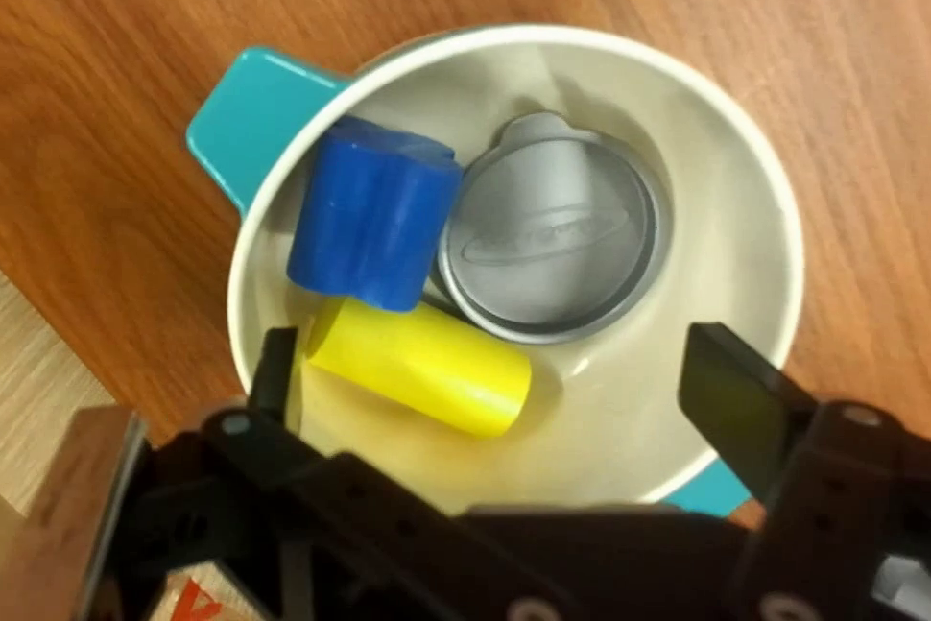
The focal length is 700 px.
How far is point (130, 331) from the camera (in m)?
0.229
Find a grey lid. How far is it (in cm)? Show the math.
Location: (553, 240)
Edges: (513, 339), (598, 134)
Span in pixels = √((598 - 513)² + (339 - 134)²) = 222 px
Physical span ≈ 6.3 cm
Depth = focal length × physical span / span in pixels = 700 × 6.3 / 222 = 19.9 cm
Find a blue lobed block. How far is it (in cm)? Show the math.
Location: (387, 173)
Edges: (305, 196), (439, 233)
Span in pixels = √((439 - 305)² + (233 - 196)²) = 139 px
Physical span ≈ 3.3 cm
Depth = focal length × physical span / span in pixels = 700 × 3.3 / 139 = 16.6 cm
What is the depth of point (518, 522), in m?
0.094
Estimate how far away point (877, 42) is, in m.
0.193
